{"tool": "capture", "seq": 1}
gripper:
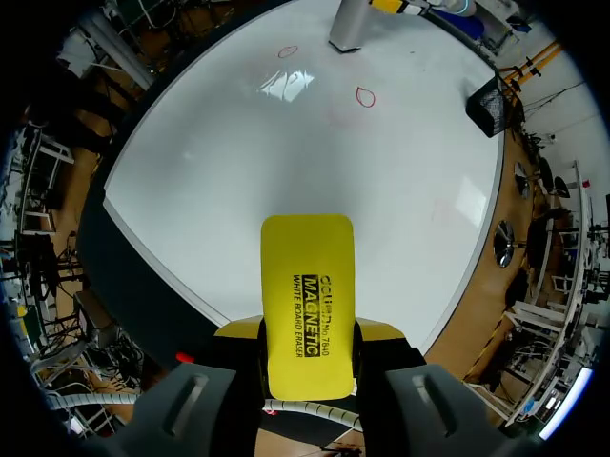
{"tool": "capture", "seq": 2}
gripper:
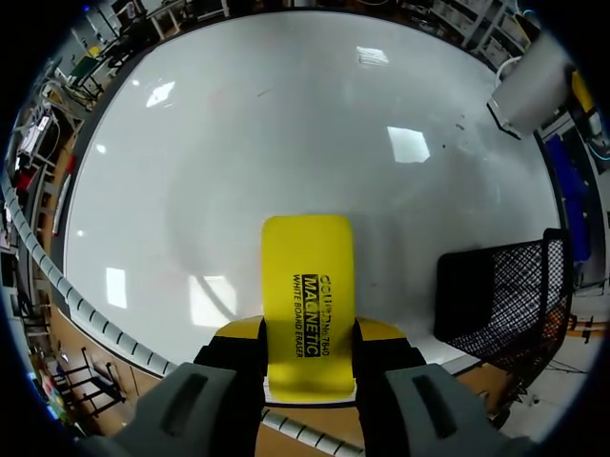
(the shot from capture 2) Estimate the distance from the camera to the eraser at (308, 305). Somewhere near 9.0 cm.
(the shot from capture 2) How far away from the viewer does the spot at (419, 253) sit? Around 13.6 cm.
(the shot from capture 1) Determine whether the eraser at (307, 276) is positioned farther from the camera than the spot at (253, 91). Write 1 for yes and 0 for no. 0
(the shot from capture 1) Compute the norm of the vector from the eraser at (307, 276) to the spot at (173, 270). About 21.4 cm apart.
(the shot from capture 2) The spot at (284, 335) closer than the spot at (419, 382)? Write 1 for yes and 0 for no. 0
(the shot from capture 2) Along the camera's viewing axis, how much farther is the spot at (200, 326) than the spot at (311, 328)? 3.6 cm.
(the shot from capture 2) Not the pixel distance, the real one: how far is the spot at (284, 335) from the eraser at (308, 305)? I'd say 2.0 cm.
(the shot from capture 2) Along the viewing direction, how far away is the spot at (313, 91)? Looks like 16.0 cm.
